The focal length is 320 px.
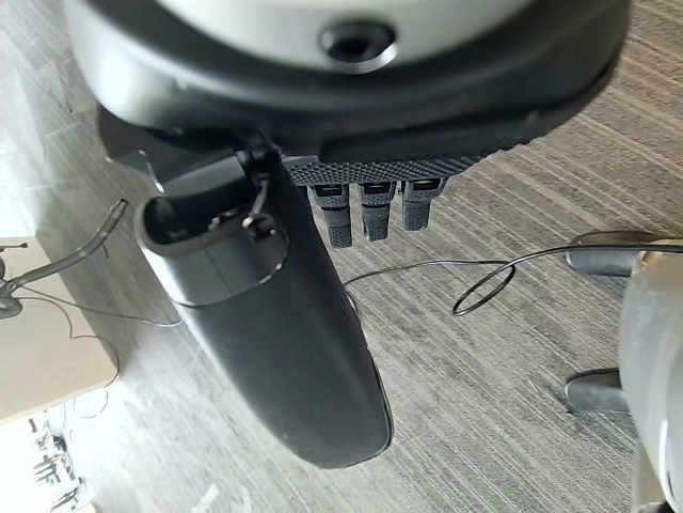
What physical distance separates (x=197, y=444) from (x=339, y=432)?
1.289 m

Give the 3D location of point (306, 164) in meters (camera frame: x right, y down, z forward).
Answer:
(-0.008, -0.025, 0.078)

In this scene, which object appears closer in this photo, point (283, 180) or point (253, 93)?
point (253, 93)

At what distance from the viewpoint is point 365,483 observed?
2.562 feet

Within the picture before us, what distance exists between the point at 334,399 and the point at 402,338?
60.8cm

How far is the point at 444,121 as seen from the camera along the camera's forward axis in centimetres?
5.7

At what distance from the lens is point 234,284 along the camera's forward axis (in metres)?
0.065

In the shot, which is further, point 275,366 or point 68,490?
point 68,490

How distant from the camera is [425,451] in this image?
685 millimetres

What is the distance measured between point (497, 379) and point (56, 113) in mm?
1772

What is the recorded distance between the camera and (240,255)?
62 millimetres

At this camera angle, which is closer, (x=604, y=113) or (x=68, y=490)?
(x=604, y=113)

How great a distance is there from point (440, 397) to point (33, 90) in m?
1.931

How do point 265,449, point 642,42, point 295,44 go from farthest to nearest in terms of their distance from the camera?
point 265,449 → point 642,42 → point 295,44

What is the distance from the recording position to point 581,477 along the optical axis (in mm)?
548

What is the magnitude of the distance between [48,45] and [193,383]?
1414 millimetres

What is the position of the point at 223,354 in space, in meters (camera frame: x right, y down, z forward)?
(-0.027, 0.020, 0.074)

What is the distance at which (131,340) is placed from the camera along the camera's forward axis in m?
1.260

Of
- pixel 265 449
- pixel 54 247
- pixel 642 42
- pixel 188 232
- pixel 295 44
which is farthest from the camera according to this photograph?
pixel 54 247

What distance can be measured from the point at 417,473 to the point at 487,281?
1.479ft

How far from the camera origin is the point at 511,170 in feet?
1.730

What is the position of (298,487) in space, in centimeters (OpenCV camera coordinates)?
(-12.0, 62.0, 91.0)

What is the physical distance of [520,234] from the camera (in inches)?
21.18
